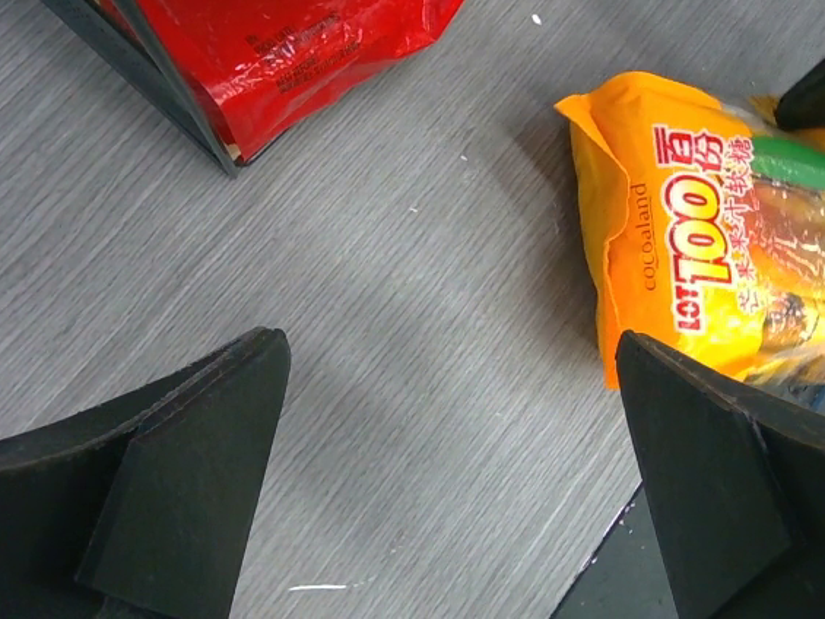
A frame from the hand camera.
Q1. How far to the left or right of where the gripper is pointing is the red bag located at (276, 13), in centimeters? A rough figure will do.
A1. 6 cm left.

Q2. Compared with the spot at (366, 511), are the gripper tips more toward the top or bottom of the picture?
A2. The gripper tips are nearer the top of the picture than the spot at (366, 511).

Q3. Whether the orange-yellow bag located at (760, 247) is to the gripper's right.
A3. Yep.

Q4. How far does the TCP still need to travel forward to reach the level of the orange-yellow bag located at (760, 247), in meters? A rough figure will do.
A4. Estimated 0.07 m.

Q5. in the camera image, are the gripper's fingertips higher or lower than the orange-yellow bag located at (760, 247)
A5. In the camera image, the gripper's fingertips appear lower than the orange-yellow bag located at (760, 247).

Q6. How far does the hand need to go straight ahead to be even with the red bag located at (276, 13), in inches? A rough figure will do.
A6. Looks like 4 in.

